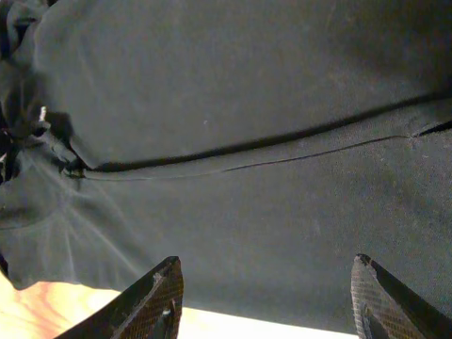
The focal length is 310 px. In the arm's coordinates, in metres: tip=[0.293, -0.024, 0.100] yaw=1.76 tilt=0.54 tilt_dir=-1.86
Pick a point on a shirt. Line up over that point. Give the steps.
Shirt: pixel (278, 85)
Going straight down, the gripper lands at: (350, 194)
Gap right in the picture ≈ -0.050 m
Gap up in the picture ≈ 0.068 m
Picture right, in the arm's axes = (cos(yaw), sin(yaw)) = (cos(1.76), sin(1.76)) = (-0.188, 0.982)
Picture up, in the arm's axes = (-sin(yaw), cos(yaw)) = (-0.982, -0.188)
Move = gap right × picture right + gap up × picture up = -0.050 × (-0.188, 0.982) + 0.068 × (-0.982, -0.188) = (-0.057, -0.062) m
Goal = tip + move = (0.293, -0.024) + (-0.057, -0.062) = (0.236, -0.086) m
Distance to move = √((-0.057)² + (-0.062)²) = 0.084 m
Already lined up (within 0.02 m)? 0.084 ≥ 0.02, so no
